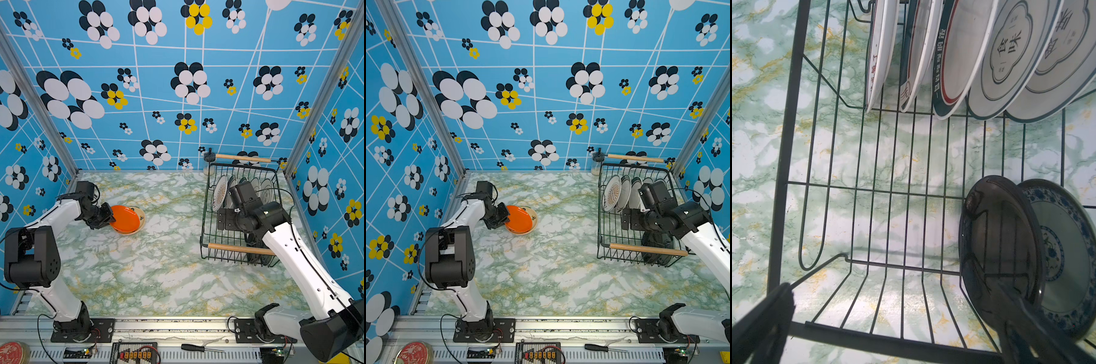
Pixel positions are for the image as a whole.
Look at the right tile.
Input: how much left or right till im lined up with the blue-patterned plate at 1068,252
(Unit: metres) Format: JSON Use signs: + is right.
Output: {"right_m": 0.170}
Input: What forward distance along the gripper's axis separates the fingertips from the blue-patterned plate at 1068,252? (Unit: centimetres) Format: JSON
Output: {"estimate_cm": 8.1}
